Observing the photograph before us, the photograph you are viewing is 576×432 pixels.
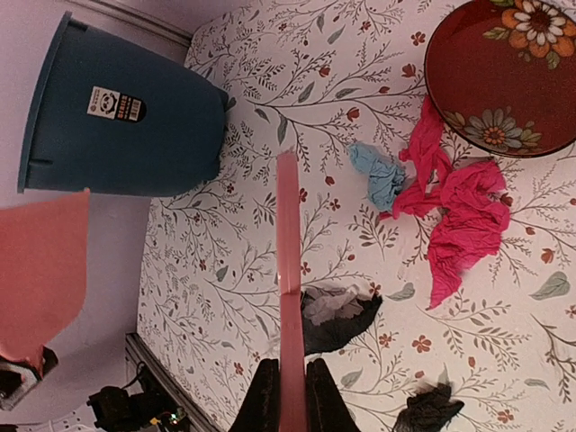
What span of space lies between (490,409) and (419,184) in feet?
0.677

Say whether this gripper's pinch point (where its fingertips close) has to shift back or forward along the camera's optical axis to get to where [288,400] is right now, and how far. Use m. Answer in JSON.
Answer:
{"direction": "back", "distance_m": 0.019}

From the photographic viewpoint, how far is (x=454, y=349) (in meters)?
0.215

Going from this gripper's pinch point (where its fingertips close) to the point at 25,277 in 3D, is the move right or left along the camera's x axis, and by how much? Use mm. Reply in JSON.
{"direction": "left", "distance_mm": 184}

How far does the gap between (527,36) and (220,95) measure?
15.74 inches

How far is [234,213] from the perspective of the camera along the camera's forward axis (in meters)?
0.411

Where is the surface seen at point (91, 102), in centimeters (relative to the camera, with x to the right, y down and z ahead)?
(-20.8, -11.8, 26.1)

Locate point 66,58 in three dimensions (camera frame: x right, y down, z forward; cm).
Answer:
(-22.7, -15.8, 22.7)

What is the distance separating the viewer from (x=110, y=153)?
0.303 meters

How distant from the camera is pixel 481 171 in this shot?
212mm

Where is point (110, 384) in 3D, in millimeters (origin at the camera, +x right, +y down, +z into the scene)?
(-485, 460, 645)

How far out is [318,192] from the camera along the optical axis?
32.5cm

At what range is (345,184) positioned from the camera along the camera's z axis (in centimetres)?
30.3

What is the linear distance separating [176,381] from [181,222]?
297 mm

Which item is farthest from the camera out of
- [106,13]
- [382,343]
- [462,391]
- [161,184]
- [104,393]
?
[106,13]

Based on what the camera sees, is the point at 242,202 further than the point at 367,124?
Yes

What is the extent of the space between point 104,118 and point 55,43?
0.102 meters

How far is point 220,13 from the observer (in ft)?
1.654

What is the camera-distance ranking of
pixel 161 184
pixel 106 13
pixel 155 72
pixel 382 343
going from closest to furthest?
pixel 382 343 → pixel 155 72 → pixel 161 184 → pixel 106 13

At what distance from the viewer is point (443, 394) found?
8.26 inches

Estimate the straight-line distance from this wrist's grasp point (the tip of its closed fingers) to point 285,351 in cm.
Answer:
0.8

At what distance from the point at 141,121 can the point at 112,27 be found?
1.290ft

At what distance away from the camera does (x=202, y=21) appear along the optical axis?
54.0 centimetres

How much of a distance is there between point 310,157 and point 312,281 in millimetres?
135

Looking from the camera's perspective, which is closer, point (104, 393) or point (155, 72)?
point (155, 72)

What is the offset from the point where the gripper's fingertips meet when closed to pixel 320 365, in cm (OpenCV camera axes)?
(0.8, -0.7, -0.8)

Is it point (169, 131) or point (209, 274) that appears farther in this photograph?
point (209, 274)
